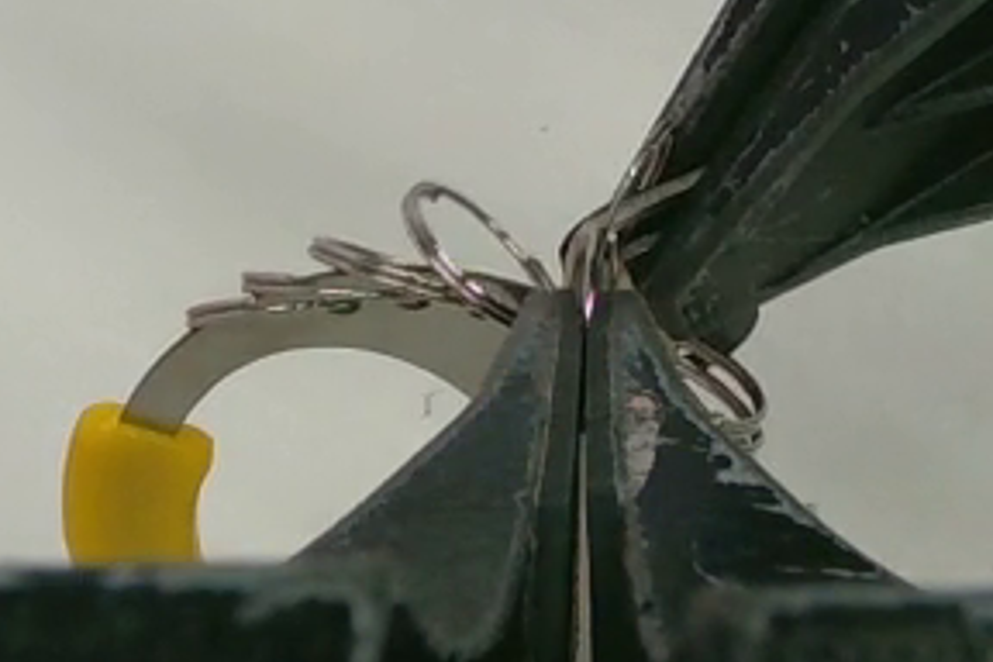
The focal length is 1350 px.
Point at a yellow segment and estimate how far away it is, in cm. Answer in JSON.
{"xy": [129, 474], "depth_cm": 15.9}
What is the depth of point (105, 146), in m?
0.45
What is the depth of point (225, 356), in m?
0.15
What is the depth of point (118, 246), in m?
0.41
